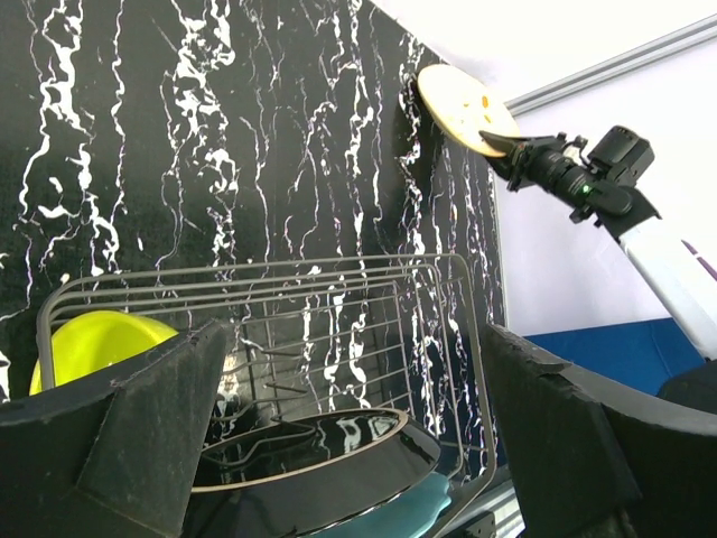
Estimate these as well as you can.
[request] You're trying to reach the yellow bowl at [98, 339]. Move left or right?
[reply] Left.
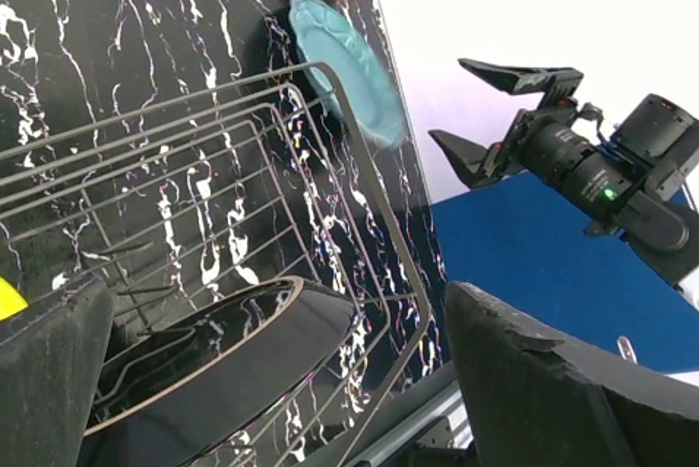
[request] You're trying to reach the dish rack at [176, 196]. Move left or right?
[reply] Left.
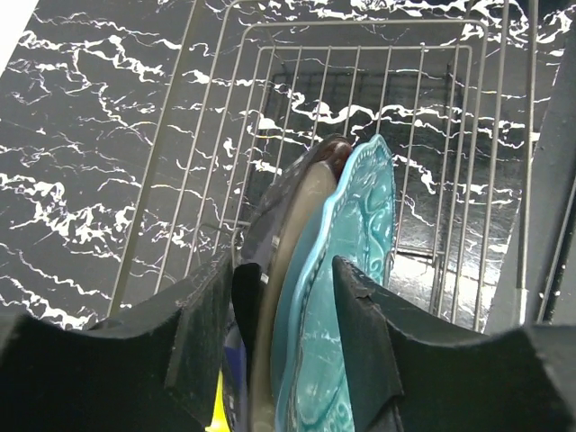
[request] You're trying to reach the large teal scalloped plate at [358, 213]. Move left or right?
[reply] Right.
